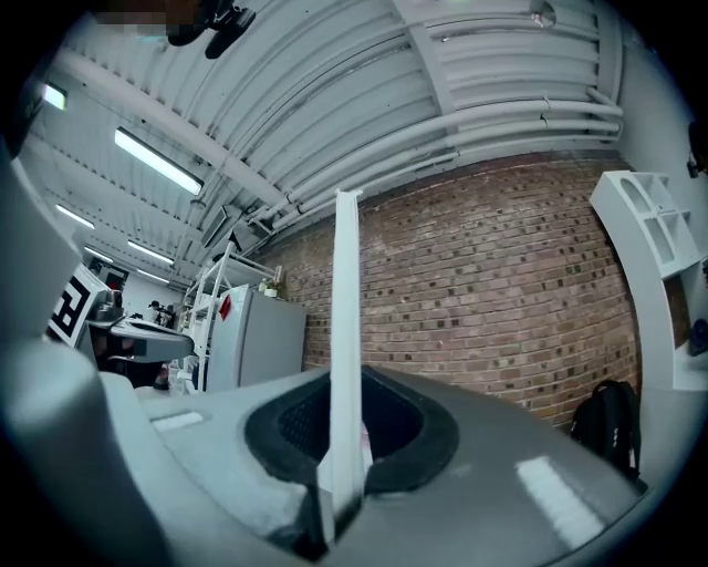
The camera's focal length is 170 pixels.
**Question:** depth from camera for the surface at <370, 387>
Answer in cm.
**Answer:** Looks like 9.0 cm.

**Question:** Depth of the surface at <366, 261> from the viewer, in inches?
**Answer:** Its depth is about 50.0 in.

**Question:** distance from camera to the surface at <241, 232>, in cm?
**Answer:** About 199.8 cm.

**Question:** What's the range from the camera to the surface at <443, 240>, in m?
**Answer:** That's 1.005 m.

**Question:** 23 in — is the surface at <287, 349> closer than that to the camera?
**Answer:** No

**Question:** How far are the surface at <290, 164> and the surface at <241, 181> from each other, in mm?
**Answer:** Approximately 555 mm.

